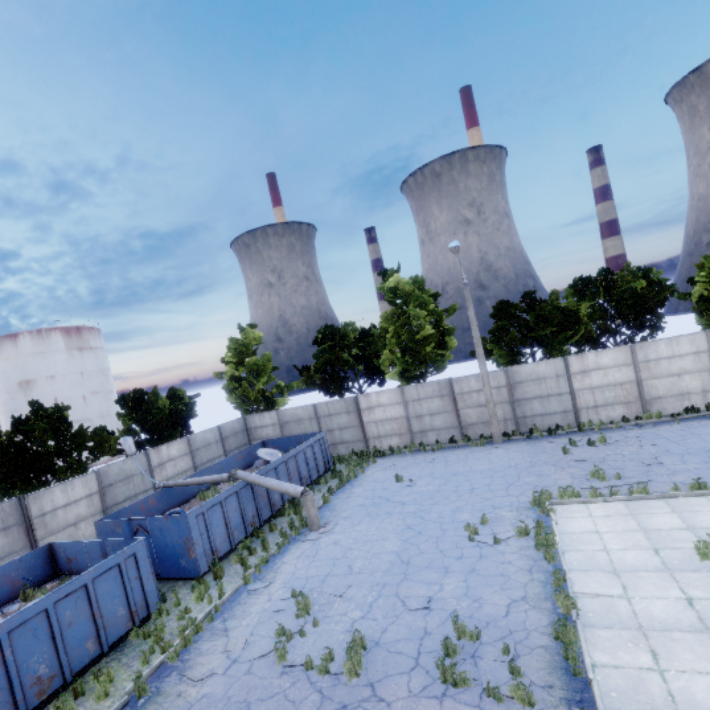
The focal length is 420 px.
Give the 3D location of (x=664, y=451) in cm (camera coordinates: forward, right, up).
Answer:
(1674, 1172, -377)

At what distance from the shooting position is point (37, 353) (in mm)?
46593

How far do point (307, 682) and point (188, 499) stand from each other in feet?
42.3

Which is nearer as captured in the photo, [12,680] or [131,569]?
[12,680]

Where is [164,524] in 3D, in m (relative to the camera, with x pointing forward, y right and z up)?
(13.41, -6.38, -5.70)

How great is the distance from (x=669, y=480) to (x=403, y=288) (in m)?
16.8

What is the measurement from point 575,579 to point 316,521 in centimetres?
884

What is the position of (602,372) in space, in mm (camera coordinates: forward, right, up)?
(22042, 12289, -981)

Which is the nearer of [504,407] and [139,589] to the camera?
[139,589]

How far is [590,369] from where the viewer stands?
2221 centimetres

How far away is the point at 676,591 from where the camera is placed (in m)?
8.79

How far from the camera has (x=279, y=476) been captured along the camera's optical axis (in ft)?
61.7

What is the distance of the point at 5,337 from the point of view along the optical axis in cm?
4584

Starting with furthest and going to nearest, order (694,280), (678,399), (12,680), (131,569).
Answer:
(694,280) > (678,399) > (131,569) > (12,680)

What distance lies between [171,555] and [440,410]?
1619 centimetres

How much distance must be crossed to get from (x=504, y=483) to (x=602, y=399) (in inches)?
352

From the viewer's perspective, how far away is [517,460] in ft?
62.6

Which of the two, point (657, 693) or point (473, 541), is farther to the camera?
point (473, 541)

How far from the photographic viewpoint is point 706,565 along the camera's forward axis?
9.47m

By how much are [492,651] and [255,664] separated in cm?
499

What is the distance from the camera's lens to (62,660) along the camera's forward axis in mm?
8879

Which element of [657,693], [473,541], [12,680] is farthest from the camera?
[473,541]

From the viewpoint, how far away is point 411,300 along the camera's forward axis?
2666 cm
